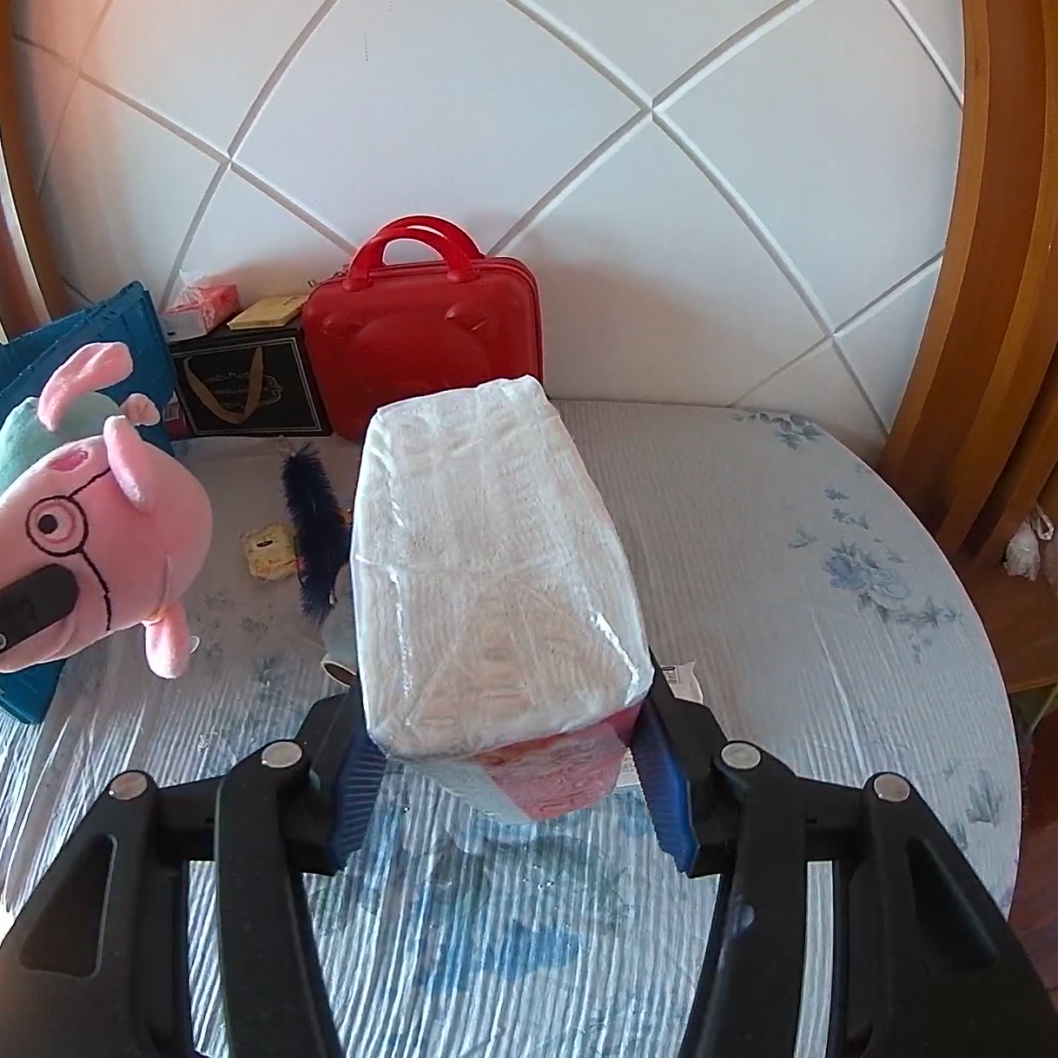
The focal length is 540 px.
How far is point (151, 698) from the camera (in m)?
0.456
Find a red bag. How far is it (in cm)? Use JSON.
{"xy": [388, 334], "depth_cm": 60.3}
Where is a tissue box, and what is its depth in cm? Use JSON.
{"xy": [505, 664], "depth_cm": 8.6}
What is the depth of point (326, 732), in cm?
8.2
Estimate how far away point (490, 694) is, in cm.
8.3
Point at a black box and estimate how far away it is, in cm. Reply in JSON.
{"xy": [248, 381], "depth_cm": 71.7}
